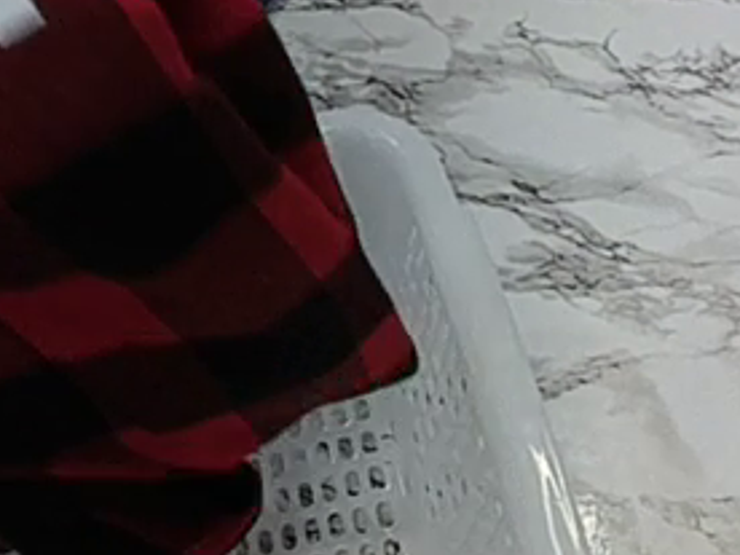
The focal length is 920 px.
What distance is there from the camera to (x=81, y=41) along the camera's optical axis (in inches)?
6.30

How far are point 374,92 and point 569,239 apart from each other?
0.14m

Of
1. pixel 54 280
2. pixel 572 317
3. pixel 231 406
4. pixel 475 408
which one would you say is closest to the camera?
pixel 54 280

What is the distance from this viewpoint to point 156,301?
188 mm

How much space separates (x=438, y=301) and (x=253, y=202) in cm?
11.8

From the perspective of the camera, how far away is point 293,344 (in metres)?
0.21

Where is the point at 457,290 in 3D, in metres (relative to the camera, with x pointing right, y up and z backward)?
(0.027, -0.004, -0.282)

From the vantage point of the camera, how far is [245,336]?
0.657ft

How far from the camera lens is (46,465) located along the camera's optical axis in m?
0.21

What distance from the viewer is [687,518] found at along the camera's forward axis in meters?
0.33

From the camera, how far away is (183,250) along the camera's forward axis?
18.4 cm

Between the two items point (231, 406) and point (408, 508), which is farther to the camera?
point (408, 508)

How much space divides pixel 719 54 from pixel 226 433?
0.38m

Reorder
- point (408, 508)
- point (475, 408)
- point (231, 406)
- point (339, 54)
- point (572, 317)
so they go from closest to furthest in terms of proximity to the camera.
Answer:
1. point (231, 406)
2. point (475, 408)
3. point (408, 508)
4. point (572, 317)
5. point (339, 54)

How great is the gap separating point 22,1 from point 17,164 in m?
0.03

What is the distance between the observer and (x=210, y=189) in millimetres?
180

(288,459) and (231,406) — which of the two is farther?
(288,459)

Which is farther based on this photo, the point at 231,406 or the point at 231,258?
the point at 231,406

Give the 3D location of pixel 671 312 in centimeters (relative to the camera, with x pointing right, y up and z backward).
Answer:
(13.1, -1.6, -38.6)

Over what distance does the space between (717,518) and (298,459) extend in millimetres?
169

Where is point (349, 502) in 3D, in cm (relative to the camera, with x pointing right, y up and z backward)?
(-0.7, -8.9, -35.8)

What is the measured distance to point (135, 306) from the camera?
18.6cm

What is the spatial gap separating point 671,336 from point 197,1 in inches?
10.76
